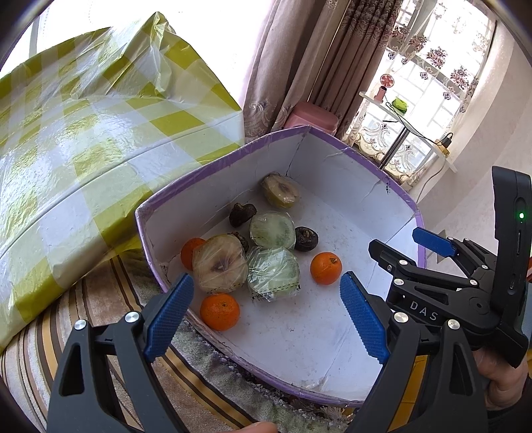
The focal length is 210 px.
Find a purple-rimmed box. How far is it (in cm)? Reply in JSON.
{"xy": [302, 343], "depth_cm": 21.4}
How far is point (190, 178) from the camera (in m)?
0.170
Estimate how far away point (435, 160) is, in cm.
113.8
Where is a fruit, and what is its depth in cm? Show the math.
Position in the image: (218, 262)
Edges: (217, 235), (222, 292)
Apparent span = √((222 − 217)² + (292 − 235)²) = 57 px
Real span ≈ 6.0 cm
Depth = focal length × real span ÷ apparent span = 210 × 6.0 ÷ 57 = 22.1 cm
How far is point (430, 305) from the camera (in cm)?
8.3
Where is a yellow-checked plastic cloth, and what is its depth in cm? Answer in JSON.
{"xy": [109, 115], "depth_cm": 20.7}
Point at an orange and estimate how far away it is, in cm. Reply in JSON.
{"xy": [218, 310], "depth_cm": 18.4}
